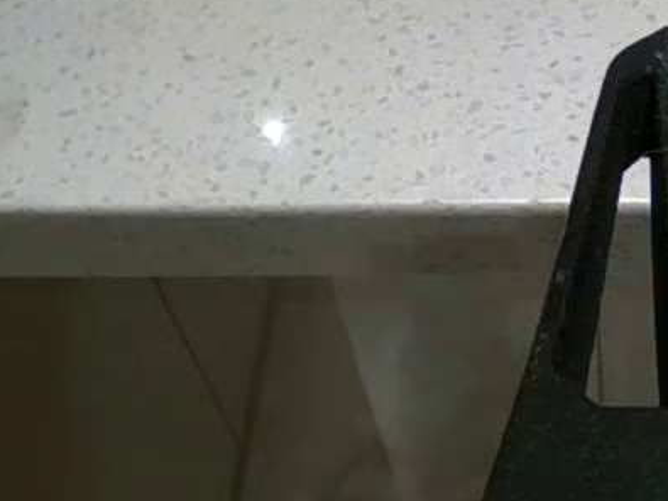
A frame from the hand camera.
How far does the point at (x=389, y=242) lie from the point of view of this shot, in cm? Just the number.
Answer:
33.7
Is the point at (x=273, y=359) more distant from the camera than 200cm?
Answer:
No.
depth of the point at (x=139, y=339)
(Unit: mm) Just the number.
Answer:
865
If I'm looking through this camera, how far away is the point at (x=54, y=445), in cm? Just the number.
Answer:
72.7
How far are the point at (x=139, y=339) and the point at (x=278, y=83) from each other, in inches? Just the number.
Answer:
20.9
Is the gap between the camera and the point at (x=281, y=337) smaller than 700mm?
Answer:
No.
